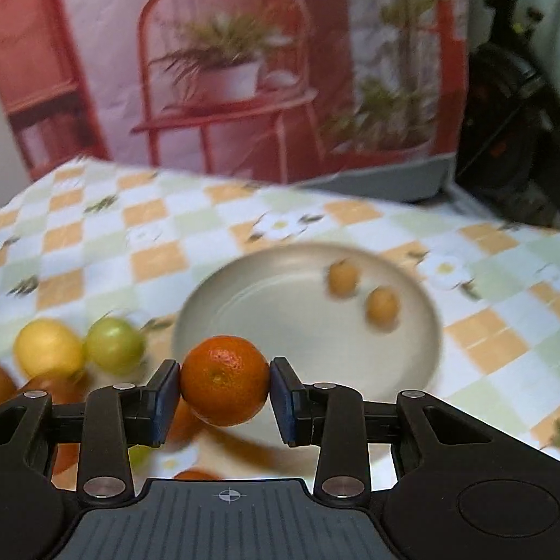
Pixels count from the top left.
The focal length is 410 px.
1. What's the depth to the checked tablecloth @ x=516, y=344? In inches, please. Return JSON.
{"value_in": 10.1}
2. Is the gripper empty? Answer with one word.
No
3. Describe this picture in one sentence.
A black gripper holds an orange fruit in front of a pale plate with two small brownish round items on it, on a checked, flowered tablecloth with more fruit at the left.
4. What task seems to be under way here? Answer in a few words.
Moving fruit with a gripper
5. open gripper how much for the green fruit @ x=115, y=342? In inches, please. Return JSON.
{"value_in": 1.8}
6. What's nearer the camera in this picture, the beige plate @ x=275, y=306 or the object @ x=48, y=347? Return JSON.
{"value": "object @ x=48, y=347"}
